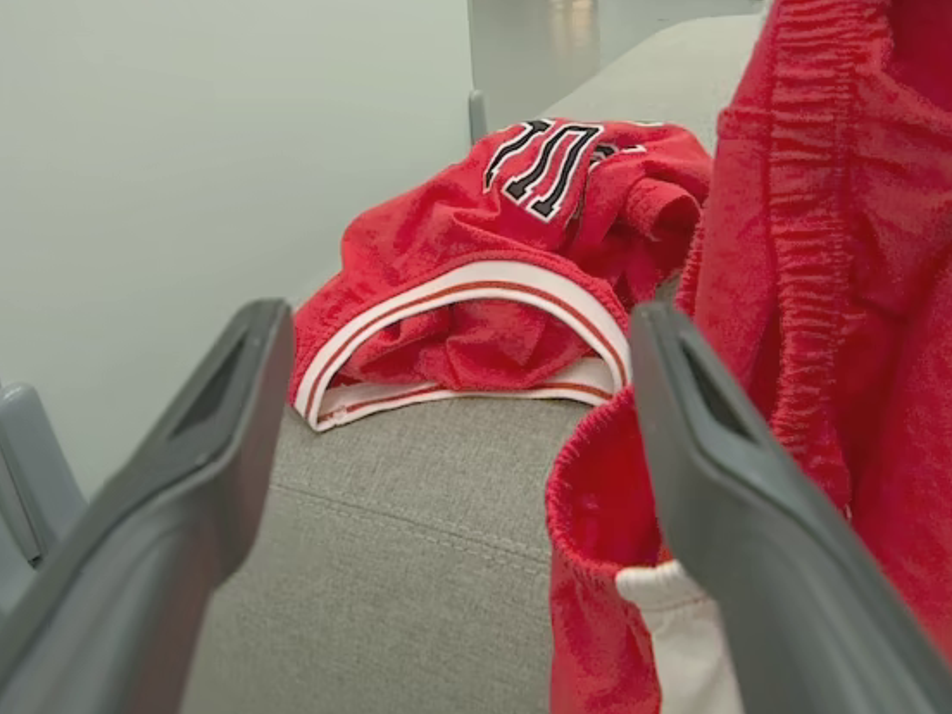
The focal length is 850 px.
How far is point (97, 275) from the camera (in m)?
0.743
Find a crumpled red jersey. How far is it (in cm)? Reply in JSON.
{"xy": [469, 294], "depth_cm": 38.8}
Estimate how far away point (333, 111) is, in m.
1.045
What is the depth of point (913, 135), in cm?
17.0
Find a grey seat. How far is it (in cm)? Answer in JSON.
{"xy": [437, 588], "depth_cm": 35.4}
